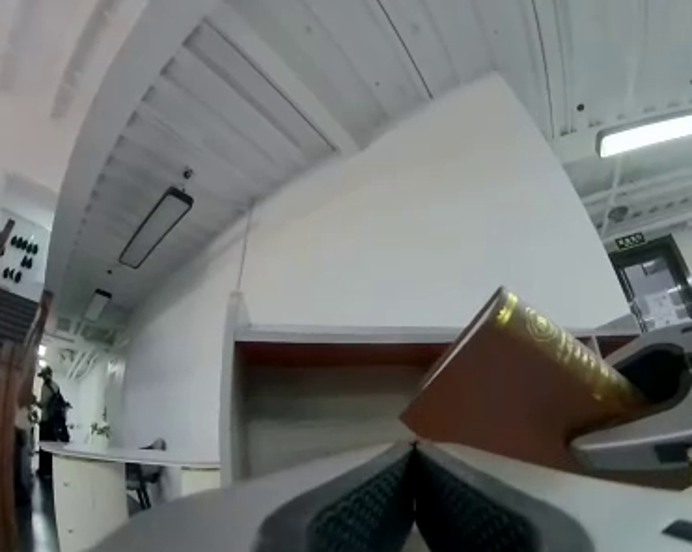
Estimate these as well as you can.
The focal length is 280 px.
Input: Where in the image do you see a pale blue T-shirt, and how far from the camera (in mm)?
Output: pale blue T-shirt not visible
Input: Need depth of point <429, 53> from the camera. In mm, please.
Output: 1289 millimetres
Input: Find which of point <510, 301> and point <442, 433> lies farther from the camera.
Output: point <442, 433>
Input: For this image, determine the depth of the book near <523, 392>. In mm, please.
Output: 146 millimetres
